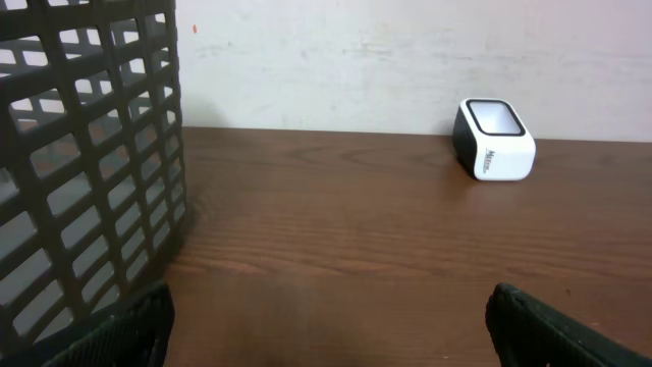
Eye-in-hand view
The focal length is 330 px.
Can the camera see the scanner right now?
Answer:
Yep.
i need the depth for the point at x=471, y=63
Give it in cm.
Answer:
54.8
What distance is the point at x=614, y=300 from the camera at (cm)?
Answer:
30.7
